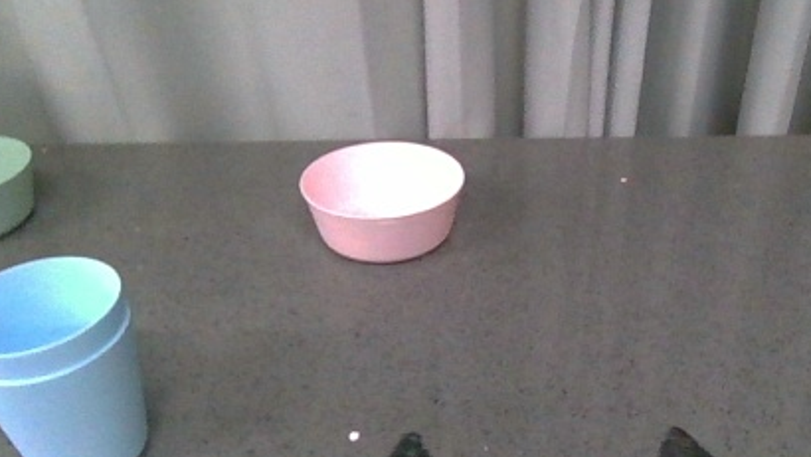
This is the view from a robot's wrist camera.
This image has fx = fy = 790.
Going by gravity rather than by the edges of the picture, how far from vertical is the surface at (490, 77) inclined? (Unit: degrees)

about 2 deg

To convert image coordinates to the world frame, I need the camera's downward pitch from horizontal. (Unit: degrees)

about 30 deg

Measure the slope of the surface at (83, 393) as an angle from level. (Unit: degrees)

about 84 deg

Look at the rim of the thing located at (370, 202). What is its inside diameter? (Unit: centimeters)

about 12 cm

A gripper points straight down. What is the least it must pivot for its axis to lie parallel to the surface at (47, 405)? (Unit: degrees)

about 7 deg

